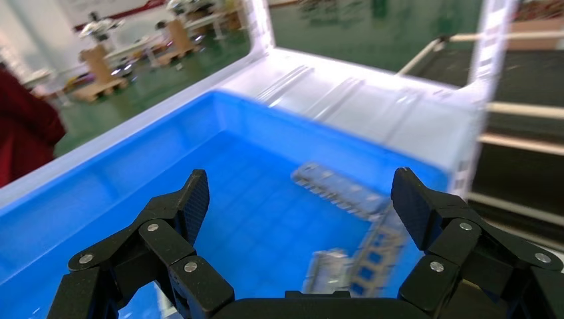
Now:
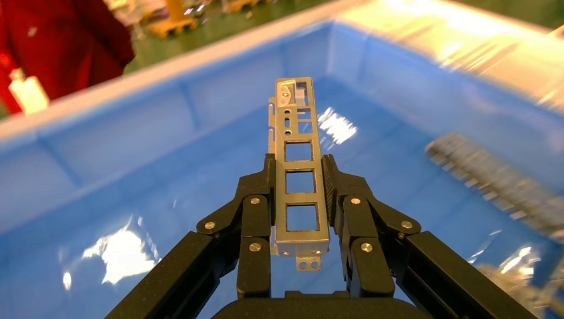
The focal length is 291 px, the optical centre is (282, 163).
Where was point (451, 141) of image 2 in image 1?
[310, 167]
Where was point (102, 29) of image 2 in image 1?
[23, 112]
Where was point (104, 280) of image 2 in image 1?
out of view
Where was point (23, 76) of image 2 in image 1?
out of view
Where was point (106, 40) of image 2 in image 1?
[29, 121]
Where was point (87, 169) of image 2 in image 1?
[21, 251]
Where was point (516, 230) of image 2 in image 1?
[353, 221]
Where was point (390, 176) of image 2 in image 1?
[270, 202]
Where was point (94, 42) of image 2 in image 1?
[15, 126]
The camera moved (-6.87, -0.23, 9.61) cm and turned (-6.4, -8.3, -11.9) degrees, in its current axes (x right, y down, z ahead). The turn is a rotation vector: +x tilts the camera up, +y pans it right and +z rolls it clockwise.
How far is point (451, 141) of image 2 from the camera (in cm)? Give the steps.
Match in image 1: (310, 167)
Lens distortion: small
Corrected for the turn = (310, 167) rotated by (6.4, 8.3, 11.9) degrees = (355, 145)
Parallax in x = 355 − 451 = -96 px
Pixels from centre = 355 − 282 = 73 px
Depth = (focal length × move right − pixels from centre × move ahead) ÷ parallax = (291 × (-6.87) − 73 × 9.61) ÷ (-96) = (-1999.17 − 701.53) ÷ (-96) = -2700.7 ÷ (-96) = 28.1 cm
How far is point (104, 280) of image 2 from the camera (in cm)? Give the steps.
Match in image 1: out of view, so can't triangulate
Depth by eye ≈ 22.0 cm
